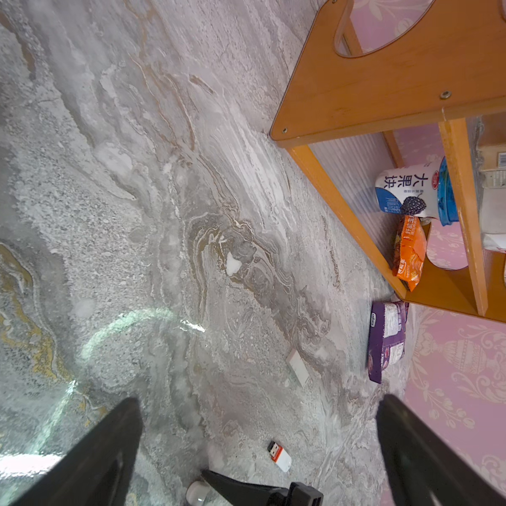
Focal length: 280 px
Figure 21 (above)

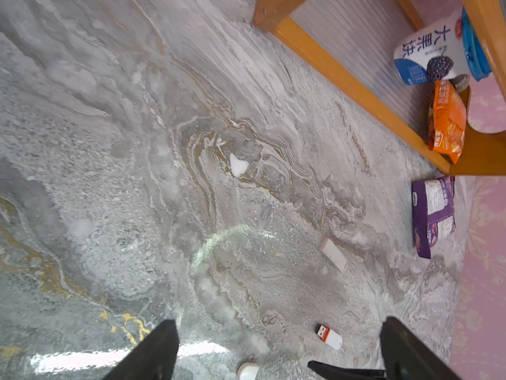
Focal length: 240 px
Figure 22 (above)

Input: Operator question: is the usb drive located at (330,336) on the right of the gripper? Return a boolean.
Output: True
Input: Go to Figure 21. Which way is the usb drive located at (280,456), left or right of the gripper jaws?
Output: Right.
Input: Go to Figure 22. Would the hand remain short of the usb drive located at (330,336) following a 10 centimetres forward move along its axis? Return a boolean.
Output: True
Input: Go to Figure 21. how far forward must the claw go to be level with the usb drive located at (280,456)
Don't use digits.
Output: Fourteen centimetres.
